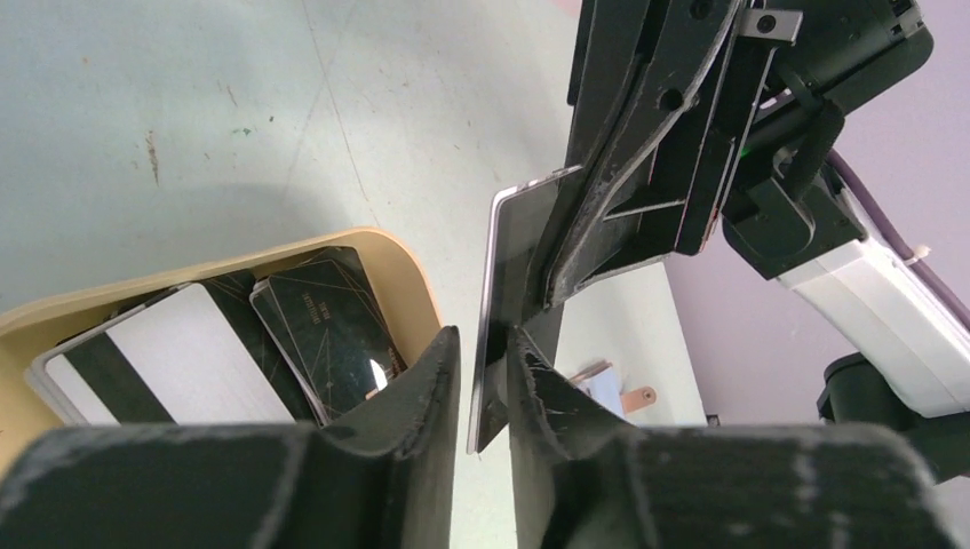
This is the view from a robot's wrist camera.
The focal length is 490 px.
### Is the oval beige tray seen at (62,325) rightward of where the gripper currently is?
no

